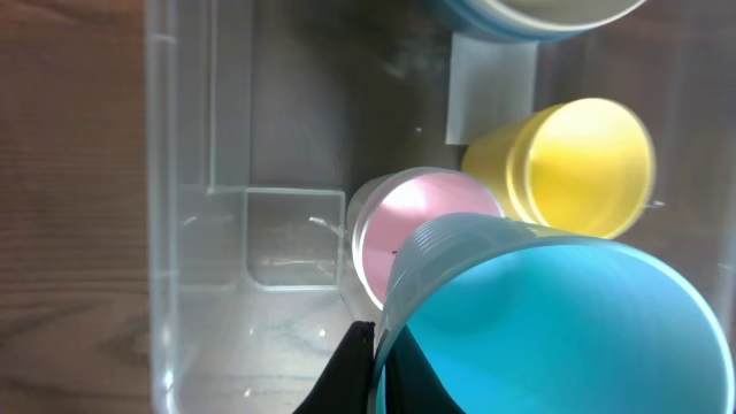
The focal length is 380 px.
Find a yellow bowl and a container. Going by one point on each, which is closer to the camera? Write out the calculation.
Yellow bowl: at (564, 166), depth ≈ 25.3 cm
Container: at (560, 326), depth ≈ 12.9 cm
Depths: 12.9 < 25.3
Answer: container
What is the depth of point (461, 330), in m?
0.149
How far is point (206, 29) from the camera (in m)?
0.241
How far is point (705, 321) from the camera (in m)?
0.095
